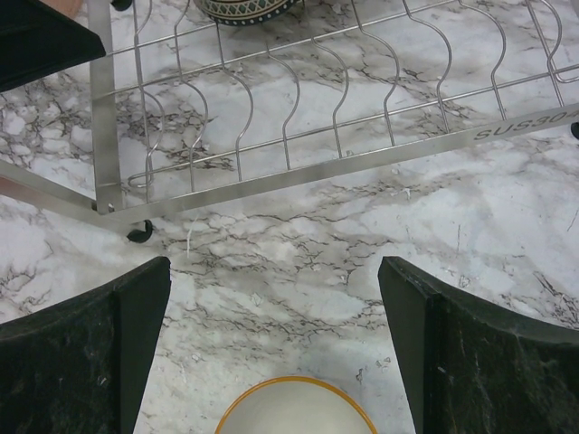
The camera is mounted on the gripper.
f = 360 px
Work out how far the spot at x=349, y=213 is from the camera's viewpoint. Tell me briefly.
Answer:
It's 29.6 cm away.
how far away is the spot at x=319, y=348 from the camera in this shot
Tell me briefly.
Answer:
It's 27.7 cm away.
From where the camera stands, is the spot at x=298, y=213 or the spot at x=80, y=322 closer? Tell me briefly.
Answer:
The spot at x=80, y=322 is nearer the lens.
Given the spot at x=219, y=148 and the spot at x=494, y=250, return the one farther from the camera. Tell me briefly.
Answer:
Looks like the spot at x=219, y=148.
Depth of the spot at x=456, y=80 from the viewer? Tell me briefly.
Answer:
Roughly 30.4 cm.
I want to know how far the spot at x=80, y=322 is from the spot at x=456, y=80. Tell me briefly.
Answer:
About 32.7 cm, straight-line.
